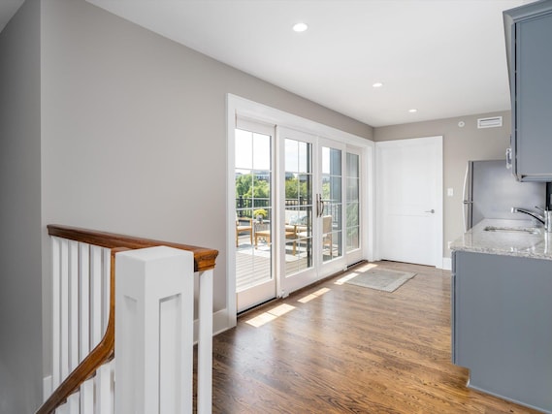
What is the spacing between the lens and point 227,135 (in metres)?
2.92

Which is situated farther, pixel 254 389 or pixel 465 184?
pixel 465 184

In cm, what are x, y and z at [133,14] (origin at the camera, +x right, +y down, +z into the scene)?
(-92, -125, 215)

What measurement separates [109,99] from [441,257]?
495cm

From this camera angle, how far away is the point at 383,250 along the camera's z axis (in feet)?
19.0

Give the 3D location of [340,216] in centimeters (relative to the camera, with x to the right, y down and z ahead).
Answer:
(96, 15, 495)

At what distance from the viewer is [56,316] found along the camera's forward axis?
5.67 feet

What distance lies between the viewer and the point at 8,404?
2.32 metres

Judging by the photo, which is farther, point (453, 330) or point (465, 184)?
point (465, 184)

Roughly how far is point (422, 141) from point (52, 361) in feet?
17.3

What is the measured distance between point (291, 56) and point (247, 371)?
8.07ft

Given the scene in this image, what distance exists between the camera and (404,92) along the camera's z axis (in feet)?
12.4

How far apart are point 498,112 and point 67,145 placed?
205 inches

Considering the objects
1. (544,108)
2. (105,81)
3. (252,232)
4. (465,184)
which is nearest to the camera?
(544,108)

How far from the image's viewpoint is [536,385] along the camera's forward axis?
71.9 inches

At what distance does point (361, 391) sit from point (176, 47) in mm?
2719

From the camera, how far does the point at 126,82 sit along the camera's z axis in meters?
2.22

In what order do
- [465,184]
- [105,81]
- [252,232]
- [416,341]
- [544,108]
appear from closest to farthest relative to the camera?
[544,108] → [105,81] → [416,341] → [252,232] → [465,184]

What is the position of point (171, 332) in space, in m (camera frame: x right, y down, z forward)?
(-0.23, 0.28, 0.75)

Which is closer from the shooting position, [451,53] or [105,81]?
[105,81]

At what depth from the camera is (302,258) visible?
415 centimetres

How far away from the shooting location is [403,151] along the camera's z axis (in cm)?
552

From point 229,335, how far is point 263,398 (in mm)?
900
